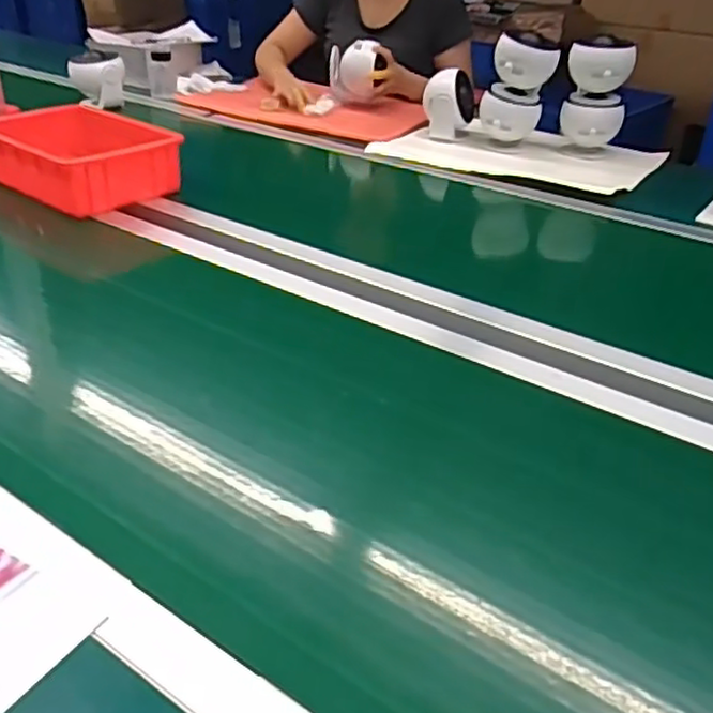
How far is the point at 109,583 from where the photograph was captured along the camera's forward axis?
19.15 inches

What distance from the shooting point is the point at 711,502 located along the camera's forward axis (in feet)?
2.262

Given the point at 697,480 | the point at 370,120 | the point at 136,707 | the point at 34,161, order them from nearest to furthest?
the point at 136,707 → the point at 697,480 → the point at 34,161 → the point at 370,120

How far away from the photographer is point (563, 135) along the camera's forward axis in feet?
4.754

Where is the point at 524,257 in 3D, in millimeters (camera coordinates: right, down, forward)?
(365, -216, 1582)

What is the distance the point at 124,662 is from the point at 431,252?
1.371 meters

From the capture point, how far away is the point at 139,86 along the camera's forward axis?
176.2 cm

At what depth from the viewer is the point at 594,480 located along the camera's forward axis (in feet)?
2.400

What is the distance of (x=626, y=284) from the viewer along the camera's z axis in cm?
146.0

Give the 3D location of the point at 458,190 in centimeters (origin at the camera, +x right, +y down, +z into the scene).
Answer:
(22.0, -35.9, 156.3)

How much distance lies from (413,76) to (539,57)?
0.340 metres

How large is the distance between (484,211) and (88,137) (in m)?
0.807

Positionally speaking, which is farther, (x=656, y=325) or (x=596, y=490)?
(x=656, y=325)

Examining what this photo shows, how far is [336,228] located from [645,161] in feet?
3.074

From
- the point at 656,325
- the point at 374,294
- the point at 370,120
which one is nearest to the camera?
the point at 374,294

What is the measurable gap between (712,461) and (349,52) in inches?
49.37

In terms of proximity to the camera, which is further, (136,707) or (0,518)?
(0,518)

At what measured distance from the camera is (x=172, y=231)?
100.5 cm

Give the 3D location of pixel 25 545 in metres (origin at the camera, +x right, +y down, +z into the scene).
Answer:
(-0.233, 0.133, 0.510)

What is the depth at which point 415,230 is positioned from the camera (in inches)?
67.59

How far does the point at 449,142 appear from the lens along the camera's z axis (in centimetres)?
151.6

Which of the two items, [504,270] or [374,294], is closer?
[374,294]

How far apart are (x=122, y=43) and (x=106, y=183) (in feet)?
3.192
